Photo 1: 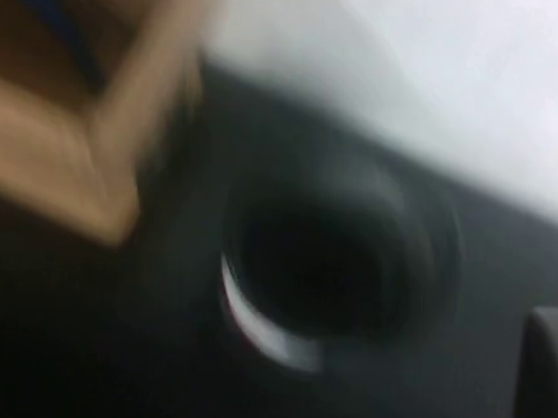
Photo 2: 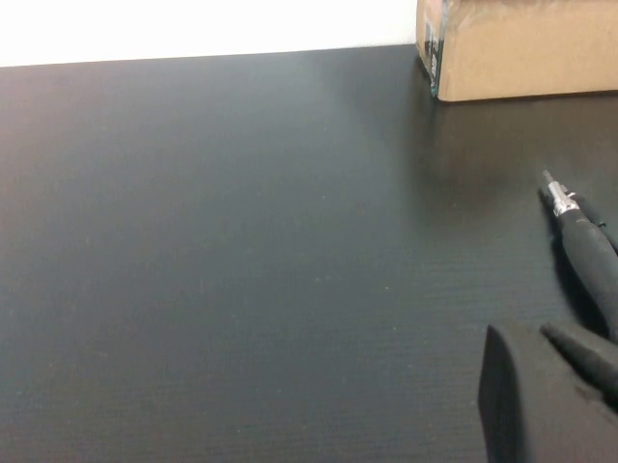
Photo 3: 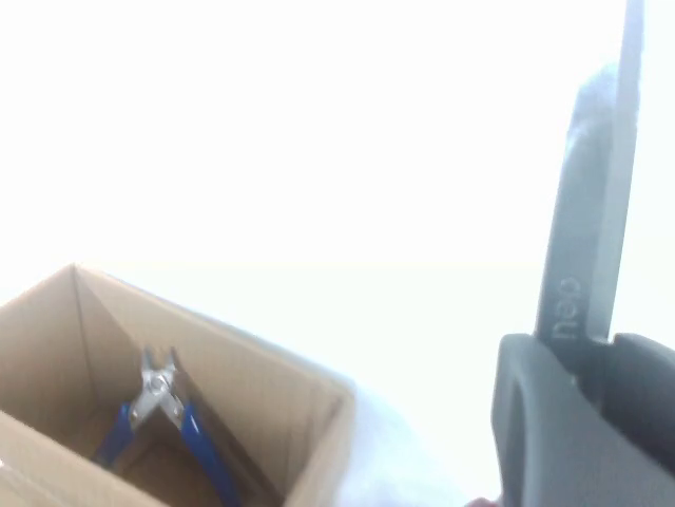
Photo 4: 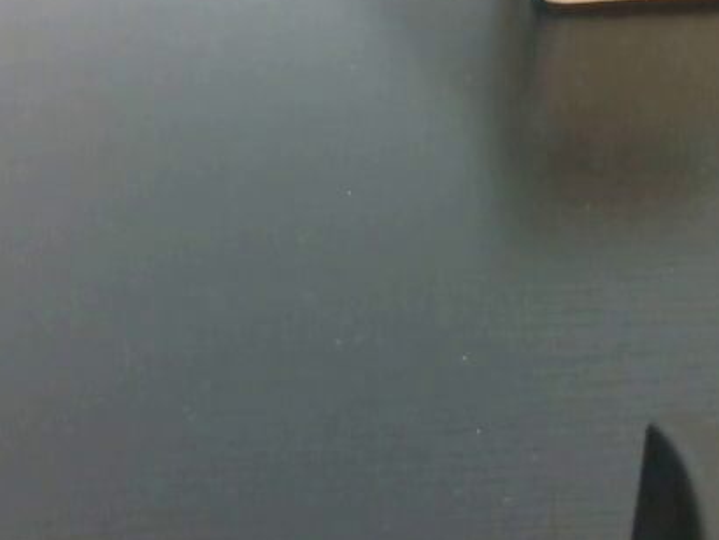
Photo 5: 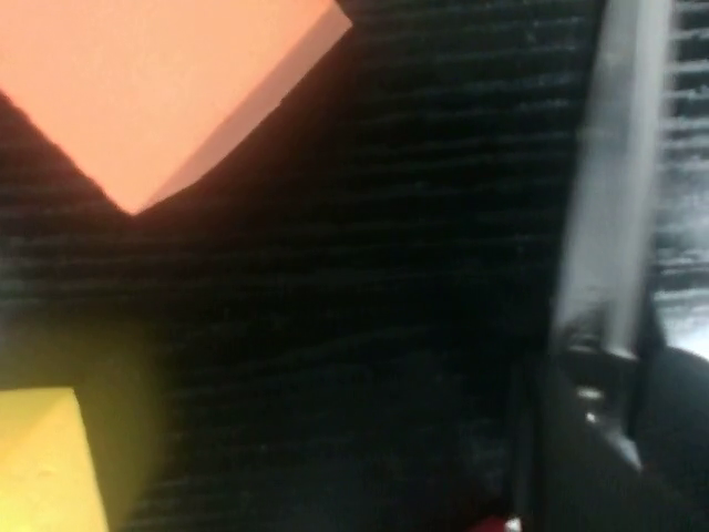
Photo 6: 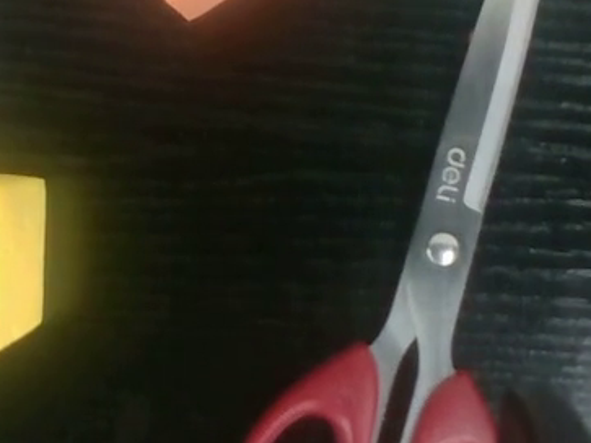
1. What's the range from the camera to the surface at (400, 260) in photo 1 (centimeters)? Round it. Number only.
39
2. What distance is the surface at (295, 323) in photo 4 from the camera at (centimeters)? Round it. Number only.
35
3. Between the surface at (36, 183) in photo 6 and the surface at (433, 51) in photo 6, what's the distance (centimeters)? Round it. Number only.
10
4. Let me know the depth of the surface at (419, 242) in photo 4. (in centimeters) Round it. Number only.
38
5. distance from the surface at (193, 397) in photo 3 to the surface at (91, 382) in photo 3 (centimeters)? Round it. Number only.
9
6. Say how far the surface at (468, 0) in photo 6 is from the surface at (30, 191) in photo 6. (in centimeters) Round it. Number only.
11
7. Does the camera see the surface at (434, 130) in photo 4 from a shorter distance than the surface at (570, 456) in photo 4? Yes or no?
no
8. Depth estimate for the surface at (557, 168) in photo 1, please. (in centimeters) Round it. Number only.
41
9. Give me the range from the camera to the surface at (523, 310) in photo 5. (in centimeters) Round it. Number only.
13
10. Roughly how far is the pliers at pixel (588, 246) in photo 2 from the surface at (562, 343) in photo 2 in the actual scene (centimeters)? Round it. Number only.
24
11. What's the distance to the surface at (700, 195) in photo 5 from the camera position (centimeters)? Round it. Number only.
12
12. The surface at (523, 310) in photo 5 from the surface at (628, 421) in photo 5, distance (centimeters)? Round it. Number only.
4
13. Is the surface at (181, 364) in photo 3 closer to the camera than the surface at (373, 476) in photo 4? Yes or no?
no
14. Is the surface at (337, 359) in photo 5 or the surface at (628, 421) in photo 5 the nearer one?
surface at (628, 421) in photo 5
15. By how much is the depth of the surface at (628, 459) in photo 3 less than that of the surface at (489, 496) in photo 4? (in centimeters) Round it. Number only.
22
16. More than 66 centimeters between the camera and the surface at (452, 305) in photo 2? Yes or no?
no
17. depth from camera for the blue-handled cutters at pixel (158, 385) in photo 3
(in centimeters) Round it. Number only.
39
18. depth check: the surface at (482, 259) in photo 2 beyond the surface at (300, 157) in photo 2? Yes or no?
no
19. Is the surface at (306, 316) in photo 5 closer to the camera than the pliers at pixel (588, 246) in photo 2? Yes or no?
yes
